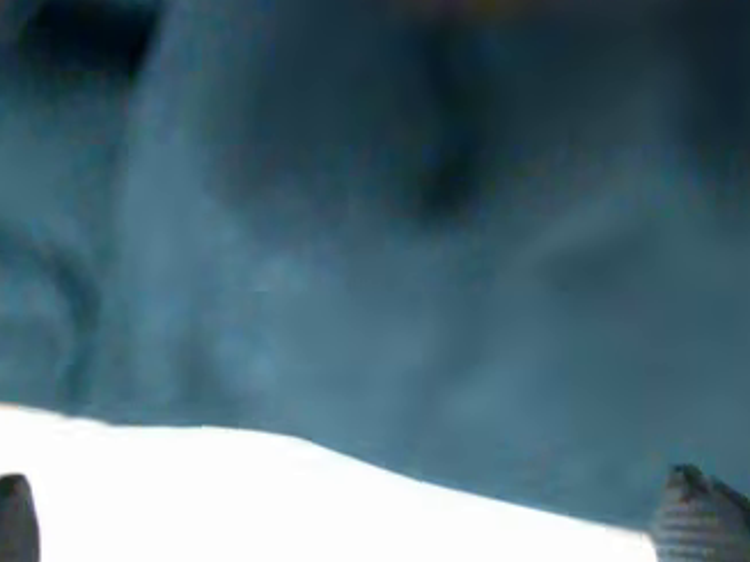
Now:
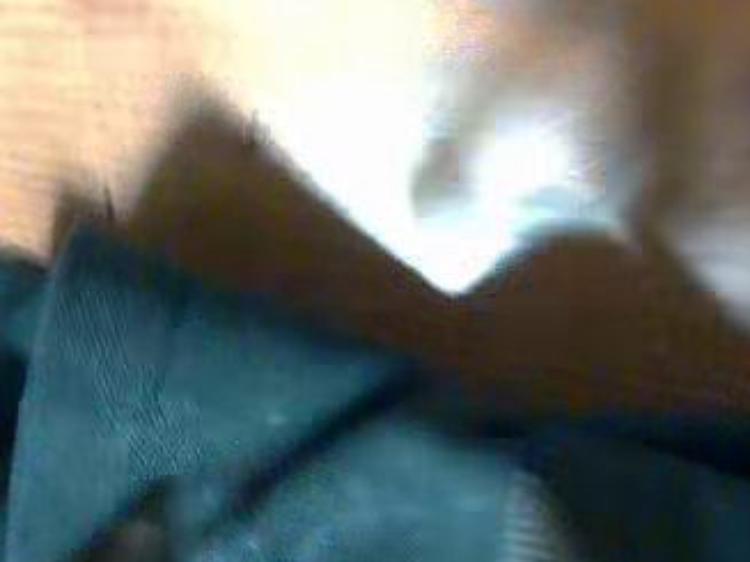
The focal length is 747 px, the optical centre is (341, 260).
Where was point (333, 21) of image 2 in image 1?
out of view
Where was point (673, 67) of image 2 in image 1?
out of view
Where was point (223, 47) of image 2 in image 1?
out of view
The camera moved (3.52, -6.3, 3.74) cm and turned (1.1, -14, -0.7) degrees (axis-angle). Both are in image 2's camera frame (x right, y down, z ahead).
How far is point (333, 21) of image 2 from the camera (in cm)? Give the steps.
Same point in image 1: out of view, so can't triangulate
Depth by eye ≈ 11.7 cm
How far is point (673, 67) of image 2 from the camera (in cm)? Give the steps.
Same point in image 1: out of view, so can't triangulate
Depth by eye ≈ 10.1 cm
